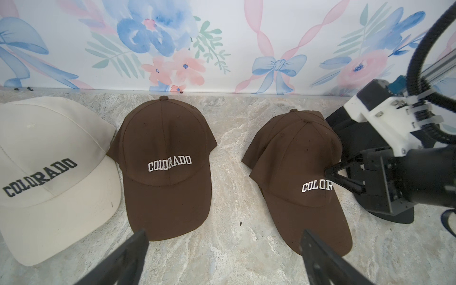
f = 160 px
* **tool tip to the brown cap @ column 293, row 153 (mm):** 231
